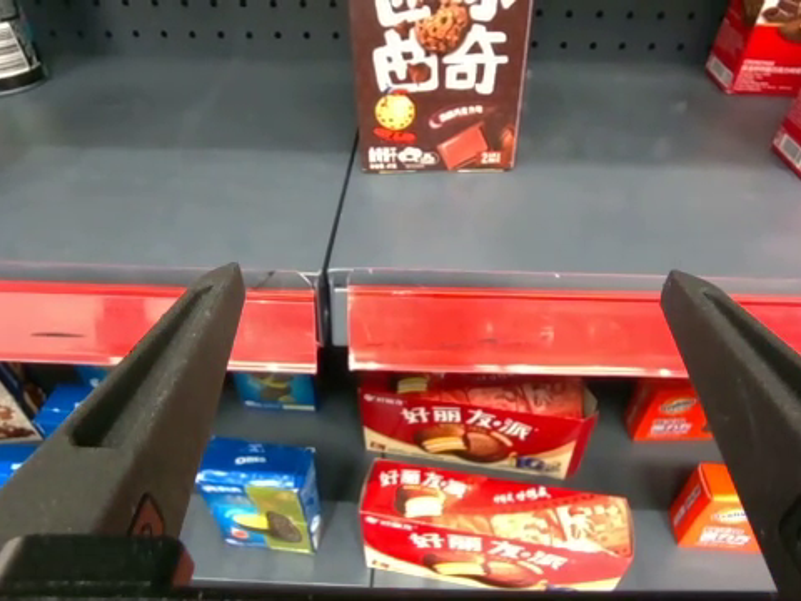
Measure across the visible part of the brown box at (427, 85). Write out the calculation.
Real span: about 9.5 cm
Endpoints: (356, 85), (521, 85)
Span in pixels = 521 - 356 = 165 px
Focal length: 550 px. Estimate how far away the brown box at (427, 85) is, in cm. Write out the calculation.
Depth = focal length * real span / span in pixels = 550 * 9.5 / 165 = 31.7 cm
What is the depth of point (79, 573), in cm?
5.7
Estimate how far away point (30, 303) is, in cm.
26.4
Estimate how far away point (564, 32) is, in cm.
47.2
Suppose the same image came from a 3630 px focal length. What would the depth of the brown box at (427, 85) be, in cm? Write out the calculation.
Depth = focal length * real span / span in pixels = 3630 * 9.5 / 165 = 209.0 cm
